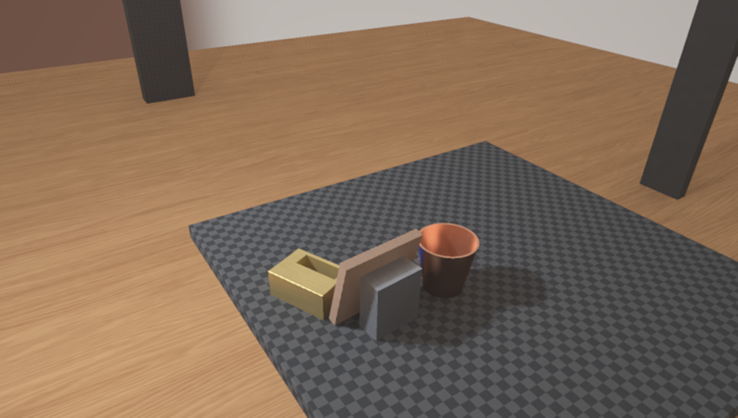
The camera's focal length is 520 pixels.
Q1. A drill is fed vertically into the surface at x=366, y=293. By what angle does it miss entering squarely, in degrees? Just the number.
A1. 90

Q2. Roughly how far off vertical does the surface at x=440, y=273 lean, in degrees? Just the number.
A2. 9

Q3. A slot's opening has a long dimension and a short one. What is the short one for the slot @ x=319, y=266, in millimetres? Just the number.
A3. 25

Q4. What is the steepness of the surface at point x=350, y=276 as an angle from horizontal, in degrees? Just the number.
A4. 76

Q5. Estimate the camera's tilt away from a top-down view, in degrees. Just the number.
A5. 59

